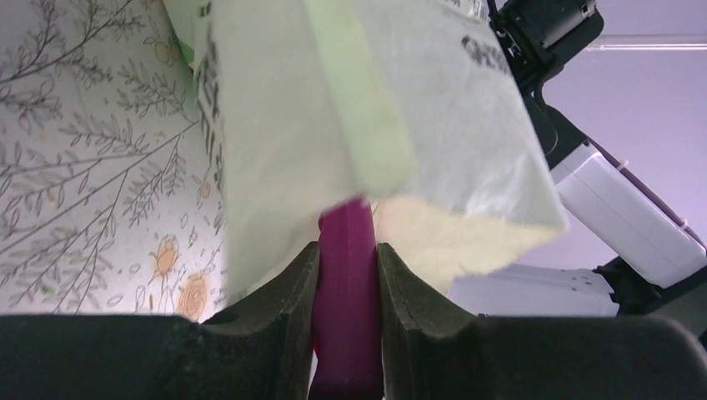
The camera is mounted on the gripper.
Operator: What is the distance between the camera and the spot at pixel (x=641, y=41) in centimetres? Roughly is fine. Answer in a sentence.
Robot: It's about 49 centimeters away.
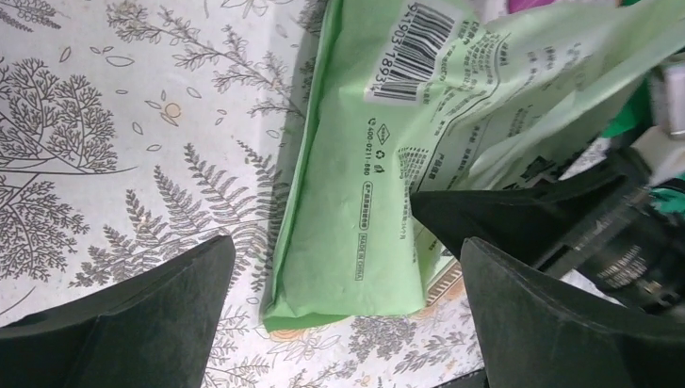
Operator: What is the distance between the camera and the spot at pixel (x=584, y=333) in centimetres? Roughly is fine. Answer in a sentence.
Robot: It's about 7 centimeters away.
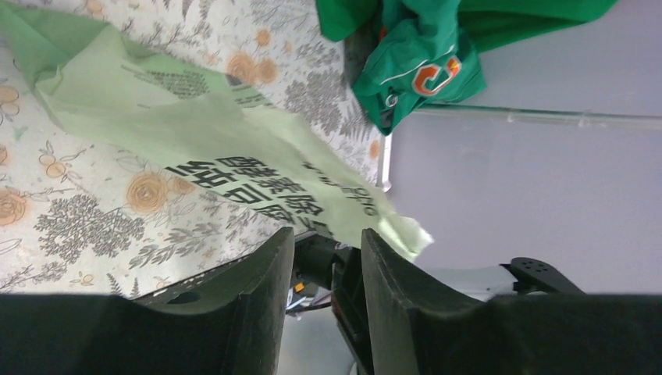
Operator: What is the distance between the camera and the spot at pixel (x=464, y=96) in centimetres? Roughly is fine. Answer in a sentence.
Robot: It's about 63 centimeters away.
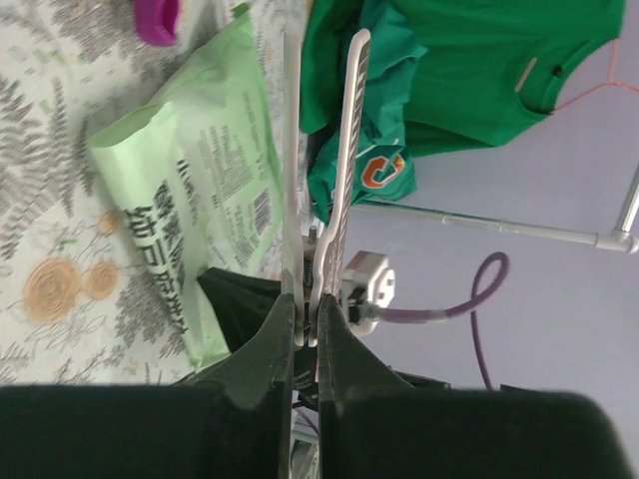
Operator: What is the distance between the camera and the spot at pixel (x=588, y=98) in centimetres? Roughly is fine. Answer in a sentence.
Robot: It's about 80 centimeters away.
